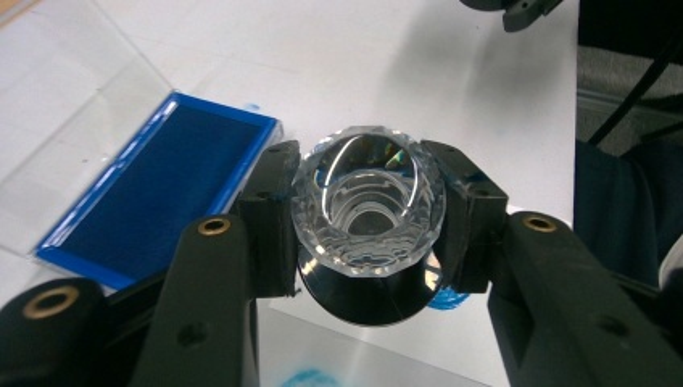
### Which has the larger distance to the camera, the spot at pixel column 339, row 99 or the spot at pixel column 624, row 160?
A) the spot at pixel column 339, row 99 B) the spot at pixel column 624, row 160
B)

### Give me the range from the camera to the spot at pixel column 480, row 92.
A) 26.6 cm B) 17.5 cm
A)

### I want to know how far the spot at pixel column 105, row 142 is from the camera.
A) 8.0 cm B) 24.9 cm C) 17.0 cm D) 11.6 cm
B)

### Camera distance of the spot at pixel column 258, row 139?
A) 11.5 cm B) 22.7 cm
B)

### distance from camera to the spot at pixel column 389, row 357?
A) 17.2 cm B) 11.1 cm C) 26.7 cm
A)

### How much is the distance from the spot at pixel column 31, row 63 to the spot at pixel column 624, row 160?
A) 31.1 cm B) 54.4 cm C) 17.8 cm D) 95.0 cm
B)

